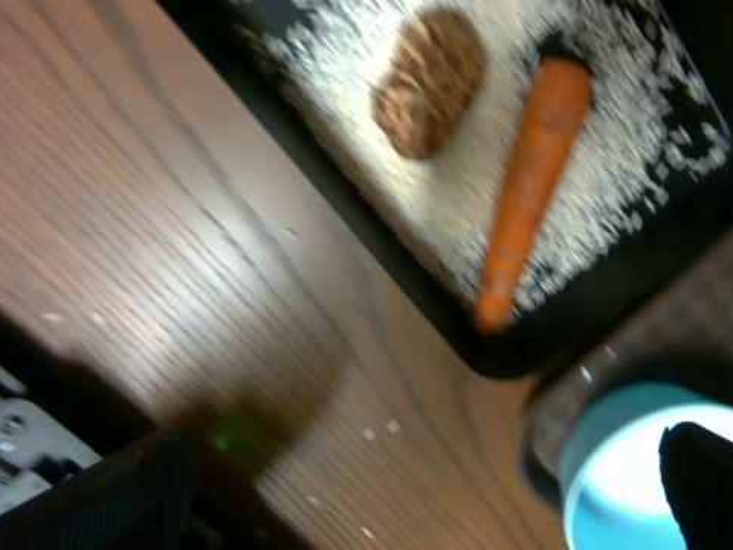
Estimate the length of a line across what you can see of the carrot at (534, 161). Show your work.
Actual size: about 12.7 cm
Edges: (475, 319), (573, 61)
Size in the image = sqrt((573 - 475)^2 + (319 - 61)^2) = 276 px
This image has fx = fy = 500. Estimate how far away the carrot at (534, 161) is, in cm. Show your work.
Depth = focal length * actual size / size in the image = 500 * 12.7 / 276 = 23.0 cm
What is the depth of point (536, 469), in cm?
29.8
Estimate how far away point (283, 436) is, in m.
0.278
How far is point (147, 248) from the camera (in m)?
0.244
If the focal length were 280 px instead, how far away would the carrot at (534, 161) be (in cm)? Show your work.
Depth = focal length * actual size / size in the image = 280 * 12.7 / 276 = 12.9 cm
